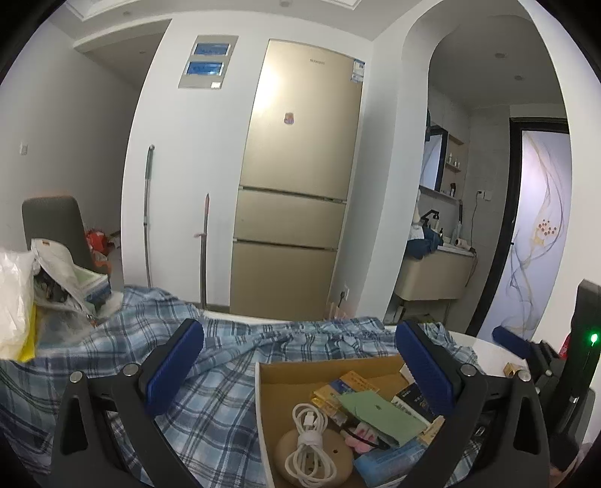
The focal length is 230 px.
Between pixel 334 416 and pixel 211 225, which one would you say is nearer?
pixel 334 416

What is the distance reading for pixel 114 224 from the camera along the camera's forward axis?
2.52 metres

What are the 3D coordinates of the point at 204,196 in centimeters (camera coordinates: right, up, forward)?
(-64.2, 38.2, 141.9)

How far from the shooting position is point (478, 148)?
158.1 centimetres

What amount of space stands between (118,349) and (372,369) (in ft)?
1.20

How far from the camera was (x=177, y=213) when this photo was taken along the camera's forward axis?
1.41 meters

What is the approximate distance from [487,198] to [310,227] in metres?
1.74

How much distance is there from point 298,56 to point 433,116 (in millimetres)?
1420

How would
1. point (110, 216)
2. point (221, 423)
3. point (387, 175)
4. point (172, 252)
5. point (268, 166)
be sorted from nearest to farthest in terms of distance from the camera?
point (221, 423)
point (268, 166)
point (387, 175)
point (172, 252)
point (110, 216)

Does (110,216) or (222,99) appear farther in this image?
(110,216)

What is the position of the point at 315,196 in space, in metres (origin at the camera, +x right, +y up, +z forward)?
(0.069, 0.267, 1.070)

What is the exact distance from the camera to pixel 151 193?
4.358ft

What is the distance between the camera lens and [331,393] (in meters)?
0.24

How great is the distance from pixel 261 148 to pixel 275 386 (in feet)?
3.13

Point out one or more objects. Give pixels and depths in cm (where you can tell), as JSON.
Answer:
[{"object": "gold fridge", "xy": [296, 150], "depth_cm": 98.7}, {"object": "green envelope", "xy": [378, 412], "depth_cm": 19.5}, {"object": "coiled white cable", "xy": [305, 446]}, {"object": "open cardboard box", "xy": [319, 369], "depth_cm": 28.1}, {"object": "blue plaid cloth", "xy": [225, 337], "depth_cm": 34.3}, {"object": "grey chair", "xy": [52, 222]}]

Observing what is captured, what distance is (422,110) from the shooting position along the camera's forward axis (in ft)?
3.62

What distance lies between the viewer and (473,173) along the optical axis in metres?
1.68

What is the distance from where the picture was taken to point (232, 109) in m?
1.28
